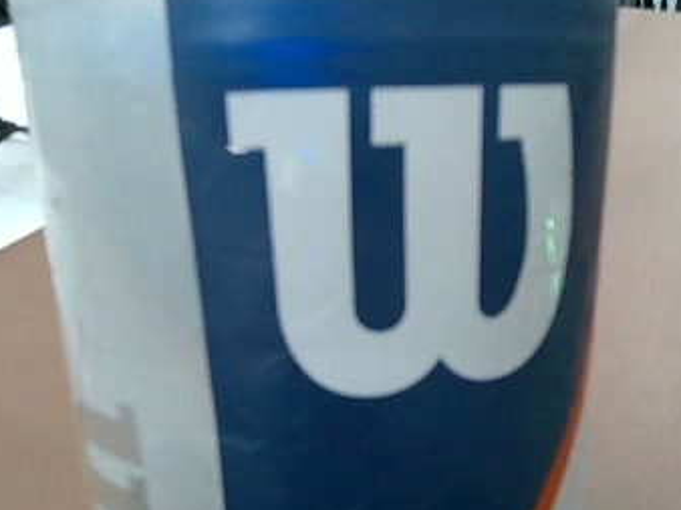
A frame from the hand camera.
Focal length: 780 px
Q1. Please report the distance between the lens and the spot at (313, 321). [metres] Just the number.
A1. 0.075

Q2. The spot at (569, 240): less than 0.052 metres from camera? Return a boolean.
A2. false

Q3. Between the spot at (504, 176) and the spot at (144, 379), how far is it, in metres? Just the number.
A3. 0.041

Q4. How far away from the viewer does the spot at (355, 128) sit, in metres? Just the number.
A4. 0.071

